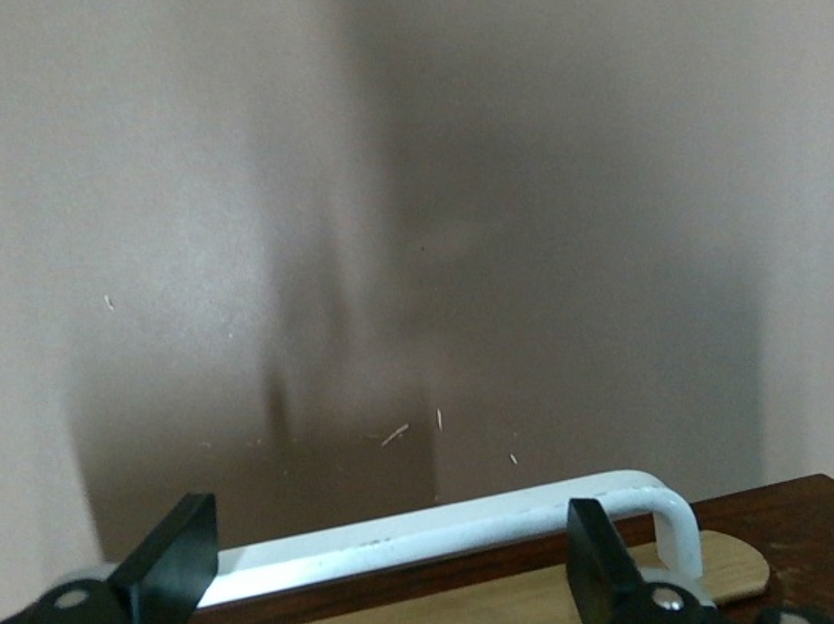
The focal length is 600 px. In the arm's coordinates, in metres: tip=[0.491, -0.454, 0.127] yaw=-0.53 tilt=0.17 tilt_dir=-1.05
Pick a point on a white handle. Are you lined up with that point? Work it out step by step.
White handle: at (443, 536)
Spot straight below the gripper: (394, 513)
Offset right in the image ≈ 0.012 m
Offset up in the image ≈ -0.002 m
Image right, in the arm's axes = (cos(yaw), sin(yaw)) = (cos(-0.53), sin(-0.53)) = (0.863, -0.506)
Image up, in the arm's axes = (-sin(yaw), cos(yaw)) = (0.506, 0.863)
Move = offset right × image right + offset up × image up = 0.012 × (0.863, -0.506) + (-0.002) × (0.506, 0.863) = (0.009, -0.008) m
Goal = tip + move = (0.491, -0.454) + (0.009, -0.008) = (0.500, -0.462) m
Distance to move = √(0.009² + (-0.008)²) = 0.012 m
Lined up (within 0.02 m)? 0.012 < 0.02, so yes
